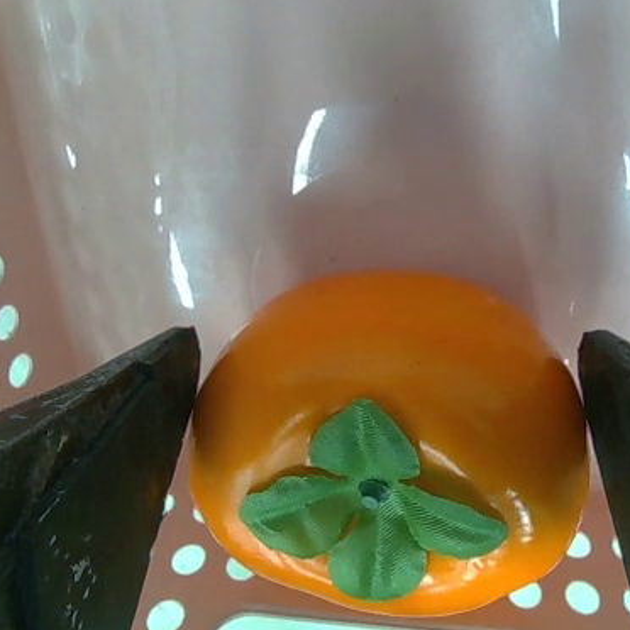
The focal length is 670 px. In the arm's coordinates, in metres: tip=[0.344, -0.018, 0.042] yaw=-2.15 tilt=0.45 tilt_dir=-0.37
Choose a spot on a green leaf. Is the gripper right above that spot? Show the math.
Green leaf: at (359, 444)
Where the gripper would land: (389, 332)
Gap right in the picture: about -0.001 m
Gap up in the picture: about -0.001 m
Picture right, in the arm's axes = (cos(yaw), sin(yaw)) = (cos(-2.15), sin(-2.15)) = (-0.547, -0.837)
Picture up, in the arm's axes = (-sin(yaw), cos(yaw)) = (0.837, -0.547)
Move = gap right * picture right + gap up * picture up = -0.001 * (-0.547, -0.837) + (-0.001) * (0.837, -0.547) = (0.000, 0.001) m
New position = tip + move = (0.344, -0.018) + (0.000, 0.001) = (0.344, -0.017) m
Distance to move = sqrt(0.000^2 + 0.001^2) = 0.001 m
Lined up (within 0.02 m)? 0.001 < 0.02, so yes
